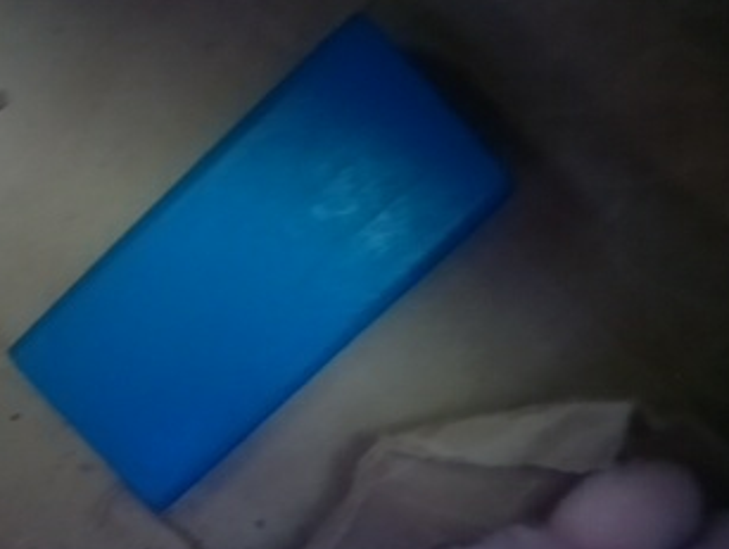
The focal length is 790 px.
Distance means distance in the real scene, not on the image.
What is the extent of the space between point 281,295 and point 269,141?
0.79 inches

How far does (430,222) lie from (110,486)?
0.06 metres

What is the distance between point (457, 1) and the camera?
0.408 ft

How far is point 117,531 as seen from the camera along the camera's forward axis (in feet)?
0.37

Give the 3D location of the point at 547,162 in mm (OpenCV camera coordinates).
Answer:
(27, -16, 124)

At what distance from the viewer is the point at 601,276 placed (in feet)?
0.40

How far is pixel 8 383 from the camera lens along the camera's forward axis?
112 millimetres

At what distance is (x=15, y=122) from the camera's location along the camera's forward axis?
11.5cm

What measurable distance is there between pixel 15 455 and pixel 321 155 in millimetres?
64

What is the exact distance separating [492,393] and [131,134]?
0.216ft

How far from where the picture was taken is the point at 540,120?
12.4 centimetres

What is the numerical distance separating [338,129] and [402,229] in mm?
15

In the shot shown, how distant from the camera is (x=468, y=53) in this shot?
124 mm

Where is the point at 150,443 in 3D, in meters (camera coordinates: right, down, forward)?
(-0.028, 0.022, 0.100)

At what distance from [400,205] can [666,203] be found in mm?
43

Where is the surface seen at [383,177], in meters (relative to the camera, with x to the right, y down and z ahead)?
(0.002, -0.013, 0.106)

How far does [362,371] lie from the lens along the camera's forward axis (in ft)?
0.38

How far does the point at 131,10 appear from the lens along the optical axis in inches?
4.65
